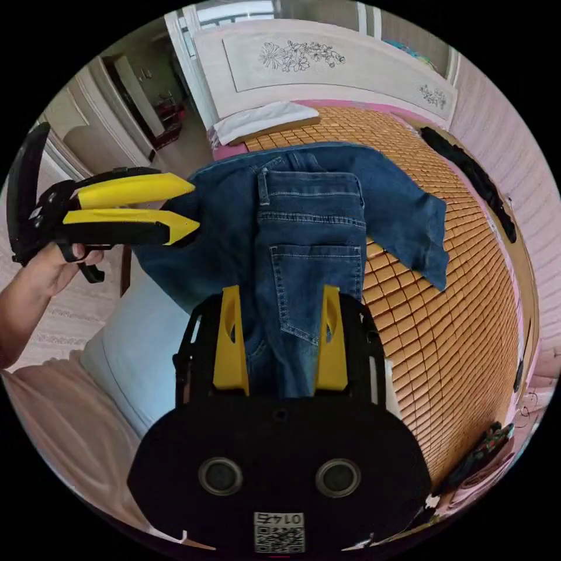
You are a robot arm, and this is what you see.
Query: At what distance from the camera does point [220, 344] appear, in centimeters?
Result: 7.5 centimeters
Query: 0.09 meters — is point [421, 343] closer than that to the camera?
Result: nope
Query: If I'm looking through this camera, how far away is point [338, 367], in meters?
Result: 0.064 meters
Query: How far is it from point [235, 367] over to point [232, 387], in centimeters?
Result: 0.9 centimeters
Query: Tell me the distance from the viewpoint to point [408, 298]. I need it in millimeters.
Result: 237 millimeters
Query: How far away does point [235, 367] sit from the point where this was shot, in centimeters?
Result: 6.5 centimeters
